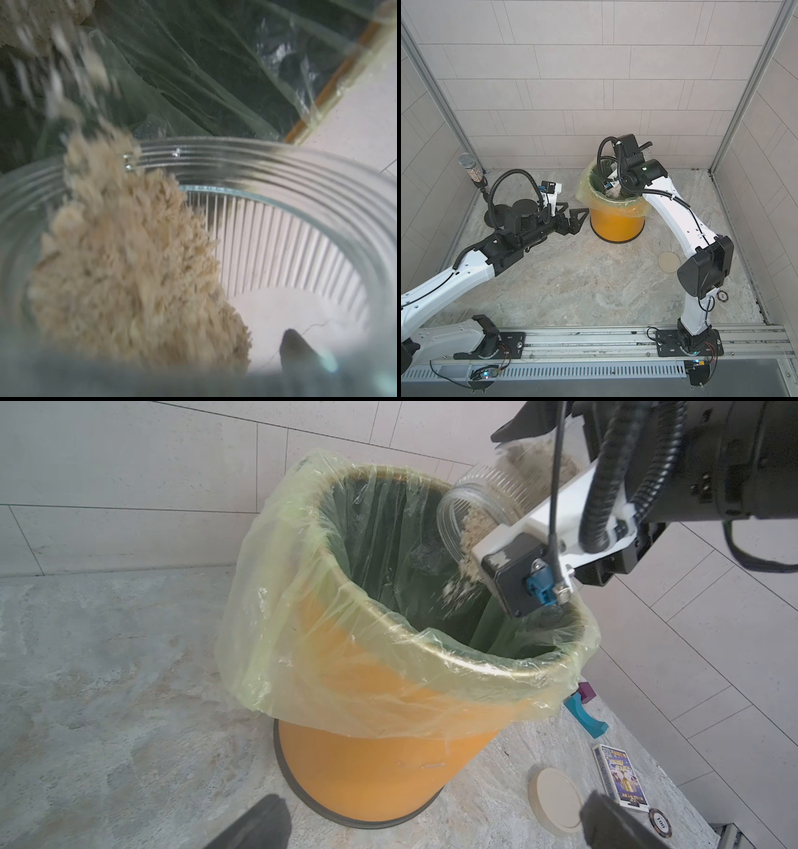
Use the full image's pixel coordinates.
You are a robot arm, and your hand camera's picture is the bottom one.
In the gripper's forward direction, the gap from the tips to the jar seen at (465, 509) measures 17.5cm.
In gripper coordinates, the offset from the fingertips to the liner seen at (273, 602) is 9.5cm left, 1.6cm up and 10.5cm forward.
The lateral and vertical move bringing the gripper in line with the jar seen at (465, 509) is 1.9cm right and 5.4cm up.
